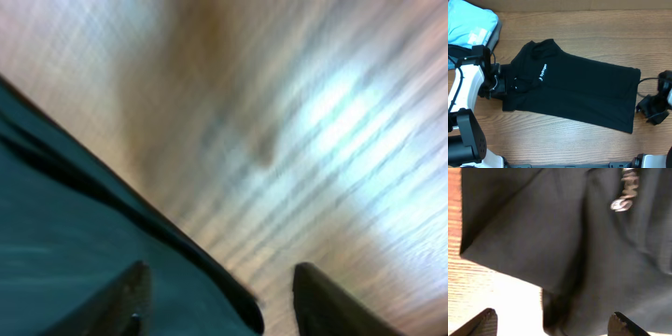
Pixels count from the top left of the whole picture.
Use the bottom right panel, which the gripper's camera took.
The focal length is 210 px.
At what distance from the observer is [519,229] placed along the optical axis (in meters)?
0.14

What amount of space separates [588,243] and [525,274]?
5.5cm

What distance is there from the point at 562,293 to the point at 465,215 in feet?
0.32

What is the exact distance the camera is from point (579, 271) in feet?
0.55

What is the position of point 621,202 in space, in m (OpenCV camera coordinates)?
(0.042, -0.034, 0.142)

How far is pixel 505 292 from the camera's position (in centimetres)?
17.1

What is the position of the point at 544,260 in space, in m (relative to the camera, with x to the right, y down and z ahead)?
(-0.012, 0.007, 0.158)

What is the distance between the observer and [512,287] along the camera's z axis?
16.9cm

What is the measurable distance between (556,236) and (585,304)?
0.218 feet

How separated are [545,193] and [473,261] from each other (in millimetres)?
75

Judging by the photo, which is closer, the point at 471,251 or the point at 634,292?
the point at 471,251

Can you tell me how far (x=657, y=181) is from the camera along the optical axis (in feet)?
0.44

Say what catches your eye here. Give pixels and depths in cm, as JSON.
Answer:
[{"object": "shirt", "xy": [604, 259], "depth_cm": 16.0}]

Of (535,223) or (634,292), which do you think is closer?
(535,223)

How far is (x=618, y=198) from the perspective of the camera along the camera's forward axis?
0.14 meters

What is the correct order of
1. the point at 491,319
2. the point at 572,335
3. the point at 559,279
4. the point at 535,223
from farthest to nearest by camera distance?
1. the point at 572,335
2. the point at 559,279
3. the point at 535,223
4. the point at 491,319

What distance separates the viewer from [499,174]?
0.423 ft

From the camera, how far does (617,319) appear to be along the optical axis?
0.09 meters
